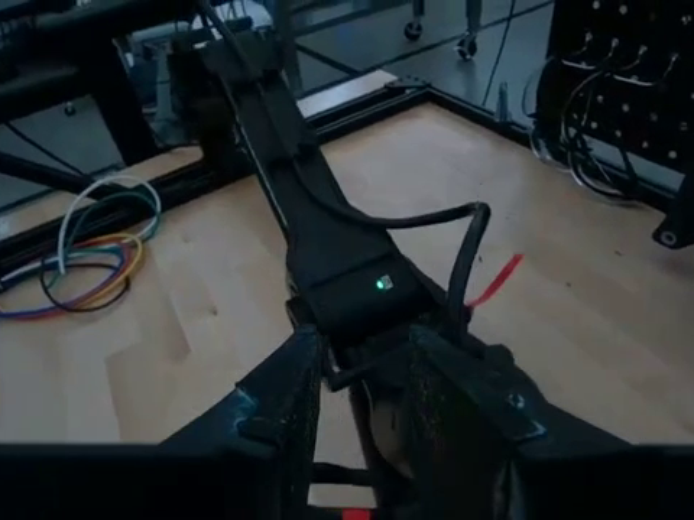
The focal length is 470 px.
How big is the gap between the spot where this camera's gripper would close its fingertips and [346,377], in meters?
0.133

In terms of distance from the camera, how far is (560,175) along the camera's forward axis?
62.2cm

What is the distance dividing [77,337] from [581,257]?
56.3 cm

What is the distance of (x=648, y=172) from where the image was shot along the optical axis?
1.858 ft

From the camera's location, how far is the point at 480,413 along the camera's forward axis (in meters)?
0.069

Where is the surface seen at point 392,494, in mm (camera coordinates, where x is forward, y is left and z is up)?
(247, -23, -123)

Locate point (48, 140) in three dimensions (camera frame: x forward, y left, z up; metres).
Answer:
(2.857, 1.898, 0.757)

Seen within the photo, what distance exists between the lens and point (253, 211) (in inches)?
25.81

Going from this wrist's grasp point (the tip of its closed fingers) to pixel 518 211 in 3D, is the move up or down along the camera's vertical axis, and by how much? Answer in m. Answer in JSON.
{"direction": "up", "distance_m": 0.077}

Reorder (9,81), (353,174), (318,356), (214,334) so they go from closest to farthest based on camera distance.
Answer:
(318,356) < (214,334) < (353,174) < (9,81)

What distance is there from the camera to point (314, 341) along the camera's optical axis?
9.4 cm

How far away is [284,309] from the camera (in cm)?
50.8

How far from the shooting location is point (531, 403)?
69 millimetres

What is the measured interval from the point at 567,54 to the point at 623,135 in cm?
11.7

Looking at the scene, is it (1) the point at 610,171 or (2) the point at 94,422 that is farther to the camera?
(1) the point at 610,171

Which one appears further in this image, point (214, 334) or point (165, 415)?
point (214, 334)

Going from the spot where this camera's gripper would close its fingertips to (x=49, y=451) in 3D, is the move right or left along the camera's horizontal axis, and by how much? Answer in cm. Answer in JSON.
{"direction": "left", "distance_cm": 2.6}

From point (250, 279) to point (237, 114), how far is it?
0.891ft

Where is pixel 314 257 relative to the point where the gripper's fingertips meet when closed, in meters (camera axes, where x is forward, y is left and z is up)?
(0.167, 0.024, 0.020)

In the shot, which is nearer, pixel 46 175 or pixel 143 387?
pixel 143 387

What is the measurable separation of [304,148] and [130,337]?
0.331 metres

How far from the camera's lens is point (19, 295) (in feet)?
1.909

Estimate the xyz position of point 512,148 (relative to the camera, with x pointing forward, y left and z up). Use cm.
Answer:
(68.5, -23.5, 16.0)

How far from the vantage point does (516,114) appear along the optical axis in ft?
2.318

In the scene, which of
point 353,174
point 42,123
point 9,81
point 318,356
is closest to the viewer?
point 318,356

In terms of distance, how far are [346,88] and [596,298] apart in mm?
618

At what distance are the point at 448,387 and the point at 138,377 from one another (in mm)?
459
